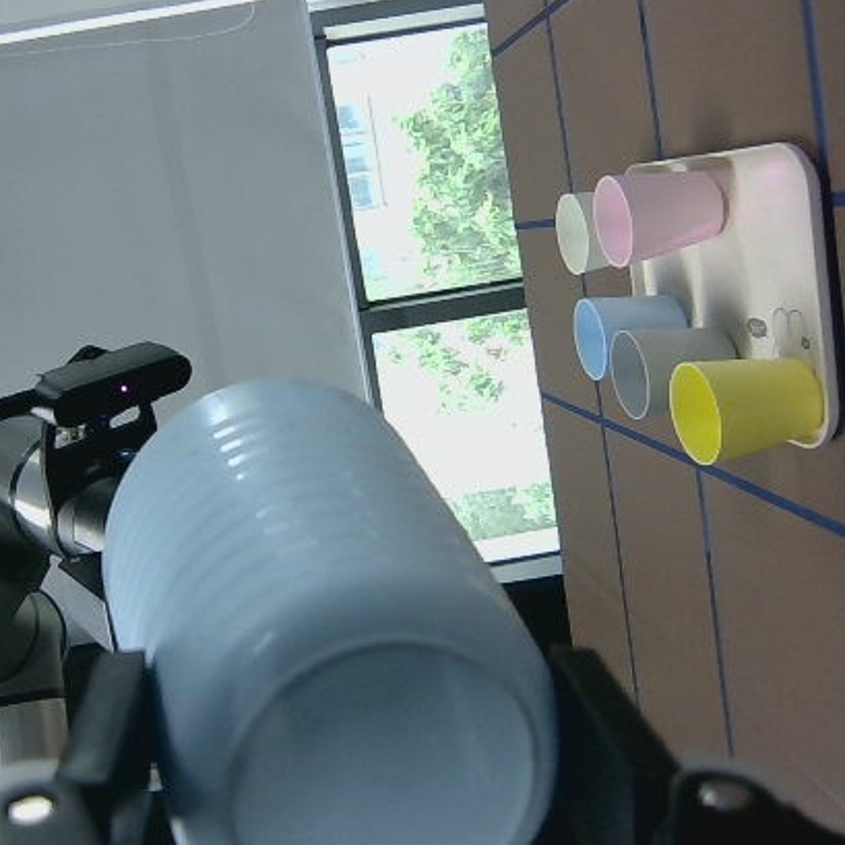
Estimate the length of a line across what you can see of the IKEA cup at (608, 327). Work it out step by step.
Actual size ≈ 9.1 cm
Edges: (577, 347), (660, 296)
Size in the image = √((660 - 577)² + (347 - 296)²) = 97 px
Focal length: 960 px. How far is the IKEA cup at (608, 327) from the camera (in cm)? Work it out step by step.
Depth = focal length · actual size / size in the image = 960 · 9.1 / 97 = 90.1 cm
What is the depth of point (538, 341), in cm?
136.0
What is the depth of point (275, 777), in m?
0.125
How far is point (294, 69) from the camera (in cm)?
227.0
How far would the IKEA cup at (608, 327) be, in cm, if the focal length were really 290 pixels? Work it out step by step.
Depth = focal length · actual size / size in the image = 290 · 9.1 / 97 = 27.2 cm
